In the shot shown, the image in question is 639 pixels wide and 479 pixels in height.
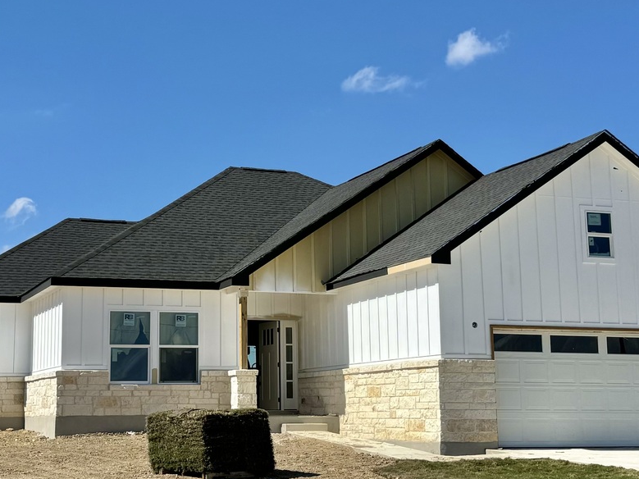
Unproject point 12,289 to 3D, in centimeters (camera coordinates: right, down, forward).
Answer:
(-744, 121, 2399)

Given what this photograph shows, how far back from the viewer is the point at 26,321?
2371 centimetres

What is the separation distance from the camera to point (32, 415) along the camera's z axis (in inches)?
869

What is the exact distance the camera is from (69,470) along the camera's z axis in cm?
1421

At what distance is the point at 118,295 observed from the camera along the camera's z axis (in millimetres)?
20911

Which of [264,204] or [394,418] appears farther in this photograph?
[264,204]

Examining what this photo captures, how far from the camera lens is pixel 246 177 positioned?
27225mm

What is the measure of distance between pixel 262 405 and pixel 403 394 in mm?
6375

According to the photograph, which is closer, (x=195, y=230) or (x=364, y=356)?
(x=364, y=356)

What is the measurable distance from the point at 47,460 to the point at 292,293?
299 inches

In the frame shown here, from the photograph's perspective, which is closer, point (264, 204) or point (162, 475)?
point (162, 475)

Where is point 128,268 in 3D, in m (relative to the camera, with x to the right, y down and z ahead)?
(-4.12, 0.63, 21.26)

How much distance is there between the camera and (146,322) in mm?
21140

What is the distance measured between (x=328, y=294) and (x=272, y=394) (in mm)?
3440

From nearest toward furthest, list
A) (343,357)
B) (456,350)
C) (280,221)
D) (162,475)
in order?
1. (162,475)
2. (456,350)
3. (343,357)
4. (280,221)

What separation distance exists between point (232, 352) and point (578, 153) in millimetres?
8481

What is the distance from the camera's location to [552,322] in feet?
60.6

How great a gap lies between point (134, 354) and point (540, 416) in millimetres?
8620

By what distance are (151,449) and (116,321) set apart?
24.1ft

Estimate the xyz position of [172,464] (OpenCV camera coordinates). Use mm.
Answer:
(-2006, 3080, 13358)

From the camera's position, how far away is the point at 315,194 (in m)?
27.0

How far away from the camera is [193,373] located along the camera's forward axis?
21353mm

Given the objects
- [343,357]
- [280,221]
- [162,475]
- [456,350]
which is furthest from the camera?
[280,221]
